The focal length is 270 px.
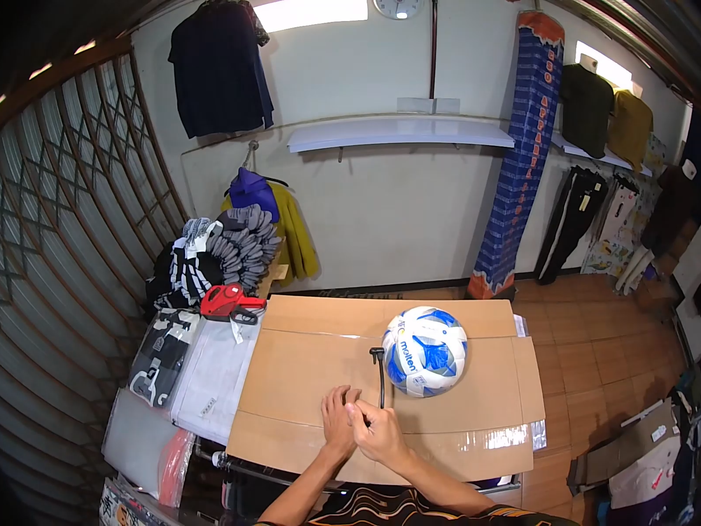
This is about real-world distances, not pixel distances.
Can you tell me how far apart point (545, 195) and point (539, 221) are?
0.190 metres

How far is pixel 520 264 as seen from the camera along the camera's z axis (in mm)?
1780

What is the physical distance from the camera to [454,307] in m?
0.723

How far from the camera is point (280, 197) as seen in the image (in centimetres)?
139.2

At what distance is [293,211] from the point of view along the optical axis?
148.1 cm

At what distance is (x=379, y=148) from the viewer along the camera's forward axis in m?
1.490

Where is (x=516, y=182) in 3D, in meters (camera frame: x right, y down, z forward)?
(0.909, -0.451, 1.231)

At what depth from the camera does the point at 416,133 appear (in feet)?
4.522

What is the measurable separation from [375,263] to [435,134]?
986mm

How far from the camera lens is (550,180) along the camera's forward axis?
4.771 ft

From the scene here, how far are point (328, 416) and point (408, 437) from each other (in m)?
0.190

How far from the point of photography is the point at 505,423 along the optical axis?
0.480m

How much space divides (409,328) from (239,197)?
1.168 metres

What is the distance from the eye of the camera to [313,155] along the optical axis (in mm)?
1485

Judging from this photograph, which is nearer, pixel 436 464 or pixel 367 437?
pixel 367 437

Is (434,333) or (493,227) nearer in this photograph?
(434,333)

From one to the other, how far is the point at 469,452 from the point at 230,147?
185.3 centimetres

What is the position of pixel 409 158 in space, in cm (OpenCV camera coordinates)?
(35.9, -64.3, 153.9)

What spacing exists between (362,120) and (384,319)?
3.735 ft

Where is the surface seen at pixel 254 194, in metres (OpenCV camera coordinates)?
(-0.486, -0.343, 1.266)

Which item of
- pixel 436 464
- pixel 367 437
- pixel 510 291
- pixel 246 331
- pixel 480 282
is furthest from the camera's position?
pixel 510 291

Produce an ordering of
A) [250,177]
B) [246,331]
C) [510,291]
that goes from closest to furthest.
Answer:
1. [246,331]
2. [250,177]
3. [510,291]

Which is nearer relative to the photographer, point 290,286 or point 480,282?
point 480,282
